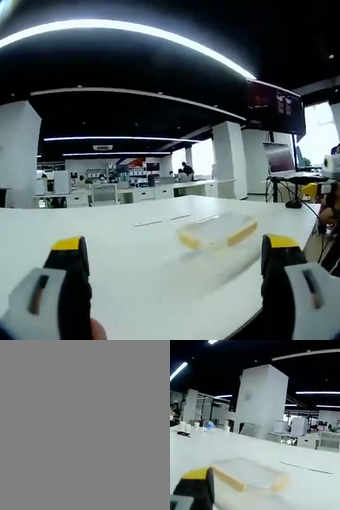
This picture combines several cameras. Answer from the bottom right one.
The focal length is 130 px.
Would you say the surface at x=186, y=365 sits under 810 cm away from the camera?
yes
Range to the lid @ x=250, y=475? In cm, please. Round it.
about 30 cm
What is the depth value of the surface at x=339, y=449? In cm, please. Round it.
about 198 cm
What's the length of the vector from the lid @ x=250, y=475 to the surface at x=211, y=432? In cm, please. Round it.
about 139 cm
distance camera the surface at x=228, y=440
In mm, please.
about 1237 mm
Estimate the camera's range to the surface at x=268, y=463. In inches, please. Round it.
about 26 in
